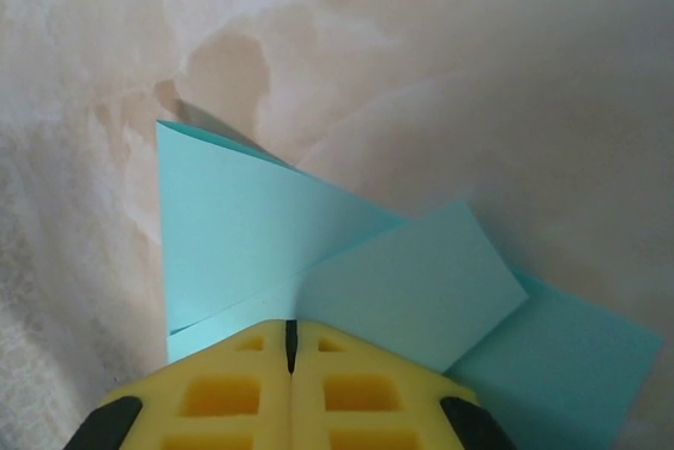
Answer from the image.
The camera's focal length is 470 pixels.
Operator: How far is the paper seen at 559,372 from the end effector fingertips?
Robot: 0.048 meters
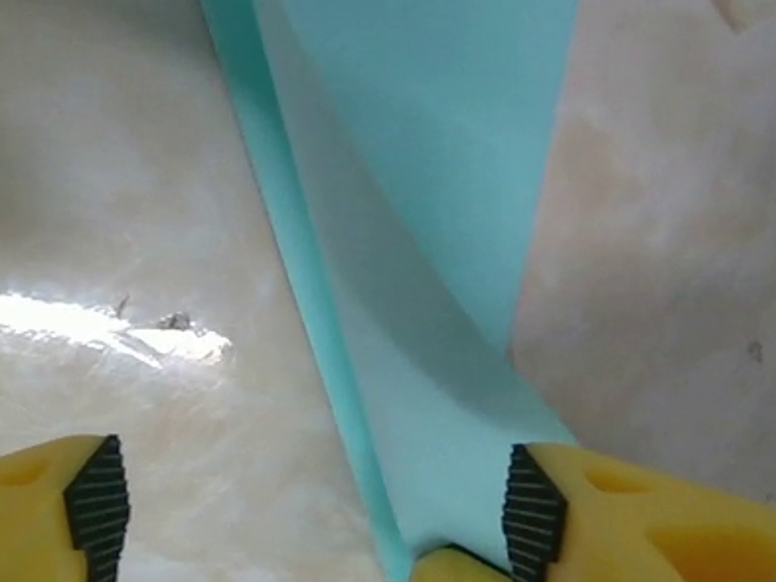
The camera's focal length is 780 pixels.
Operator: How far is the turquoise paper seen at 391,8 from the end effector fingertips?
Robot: 0.074 meters
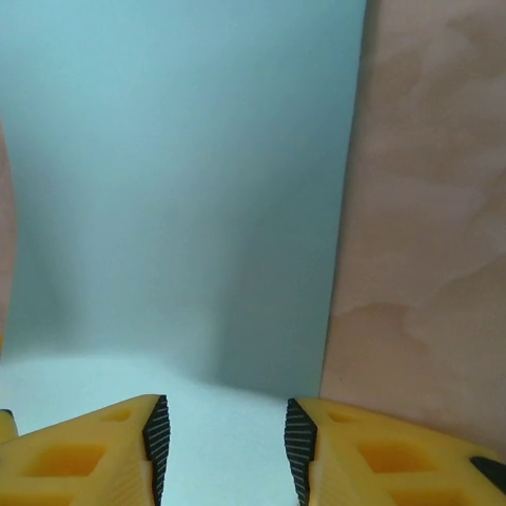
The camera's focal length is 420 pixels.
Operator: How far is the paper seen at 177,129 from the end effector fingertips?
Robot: 0.064 meters
